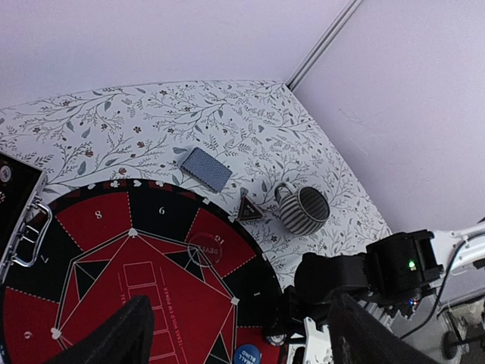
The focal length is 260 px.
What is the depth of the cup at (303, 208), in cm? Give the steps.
Real span ≈ 9.5 cm
Endpoints: (298, 189), (310, 234)
Apparent span = √((310 - 298)² + (234 - 189)²) = 47 px
Depth = focal length × real span / apparent span = 260 × 9.5 / 47 = 52.6 cm
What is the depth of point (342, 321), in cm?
7.9
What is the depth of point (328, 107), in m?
0.877
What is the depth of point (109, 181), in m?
0.411
